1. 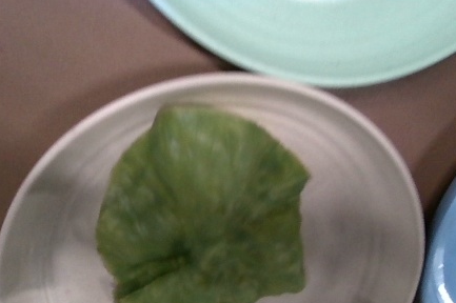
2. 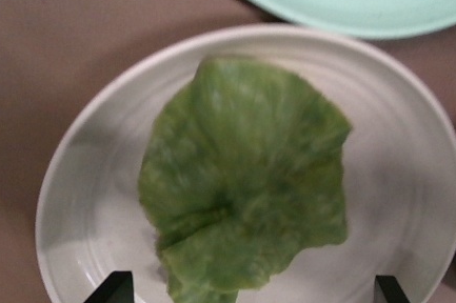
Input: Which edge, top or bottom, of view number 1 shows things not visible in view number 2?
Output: Top.
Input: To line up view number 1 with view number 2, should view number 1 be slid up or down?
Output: Up.
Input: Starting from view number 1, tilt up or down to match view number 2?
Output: Down.
